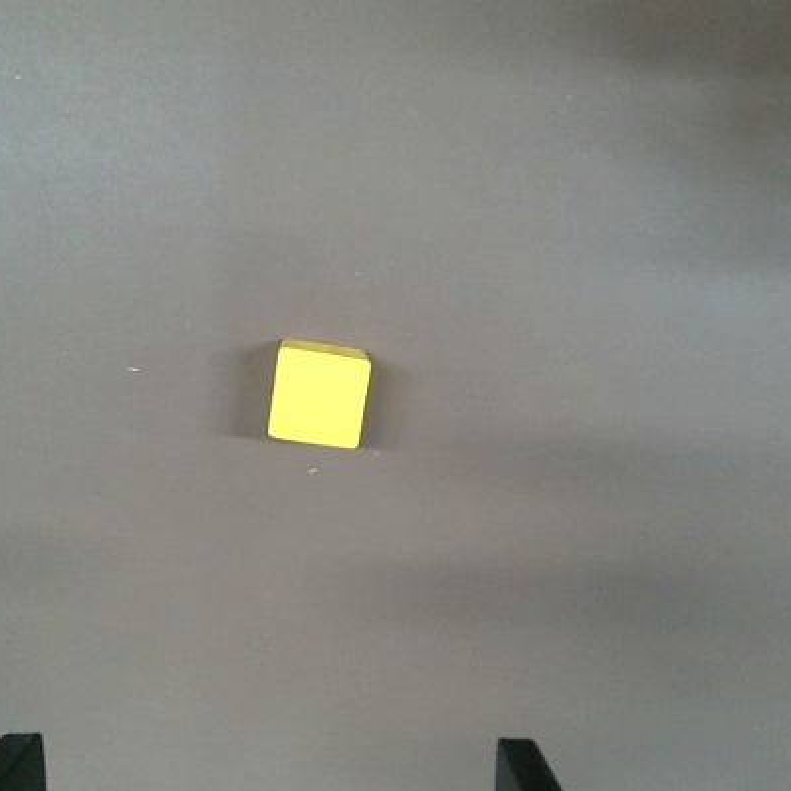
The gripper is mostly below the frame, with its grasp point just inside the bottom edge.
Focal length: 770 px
How much approach distance remains between the fingertips and the yellow block near x=320, y=377? Reply in plain English. -> Still 25.4 centimetres.
Up-down offset from the TCP line to the yellow block near x=320, y=377, per the wrist camera? Reply in plain English. -> That's 8.4 centimetres up, gripper frame.
side-to-side offset of the yellow block near x=320, y=377 from fingertips
Reply in plain English. -> Something like 0.9 centimetres right.
